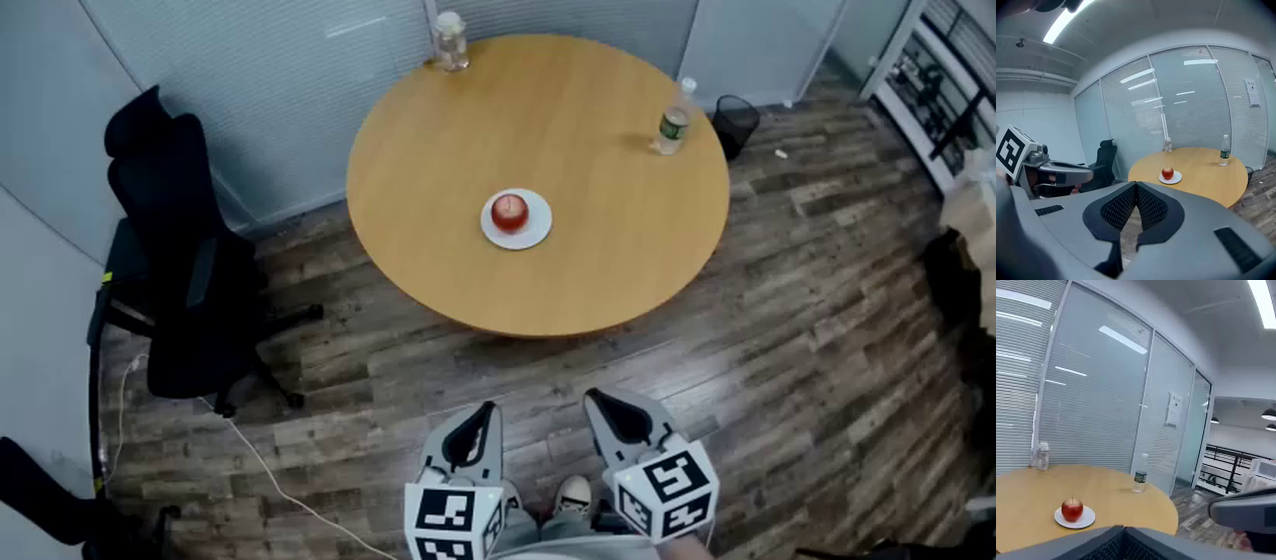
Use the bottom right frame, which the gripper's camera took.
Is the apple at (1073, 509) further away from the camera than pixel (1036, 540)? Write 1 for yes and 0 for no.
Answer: 1
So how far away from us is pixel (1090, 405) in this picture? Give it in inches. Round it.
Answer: It's about 52 inches away.
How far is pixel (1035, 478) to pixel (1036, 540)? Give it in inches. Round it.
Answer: Best guess: 20 inches.
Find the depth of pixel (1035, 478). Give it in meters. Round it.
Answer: That's 0.70 meters.
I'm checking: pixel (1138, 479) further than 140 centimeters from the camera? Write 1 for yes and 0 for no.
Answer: 0
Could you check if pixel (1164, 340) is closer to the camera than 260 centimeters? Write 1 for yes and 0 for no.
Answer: 1
